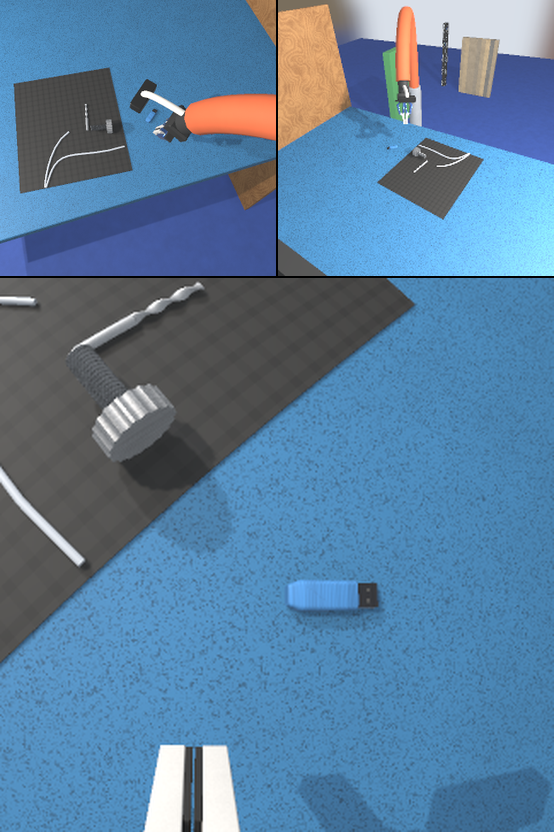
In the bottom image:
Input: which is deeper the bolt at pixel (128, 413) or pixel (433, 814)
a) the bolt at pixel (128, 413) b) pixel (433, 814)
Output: b
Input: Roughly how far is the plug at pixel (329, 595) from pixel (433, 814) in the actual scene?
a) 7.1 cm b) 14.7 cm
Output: b
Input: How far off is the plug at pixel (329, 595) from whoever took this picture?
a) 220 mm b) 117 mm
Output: a
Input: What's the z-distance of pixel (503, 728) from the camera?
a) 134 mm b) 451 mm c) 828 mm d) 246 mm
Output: d
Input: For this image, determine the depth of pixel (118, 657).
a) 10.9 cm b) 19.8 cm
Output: b
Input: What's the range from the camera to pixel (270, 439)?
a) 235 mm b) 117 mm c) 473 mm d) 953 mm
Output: a
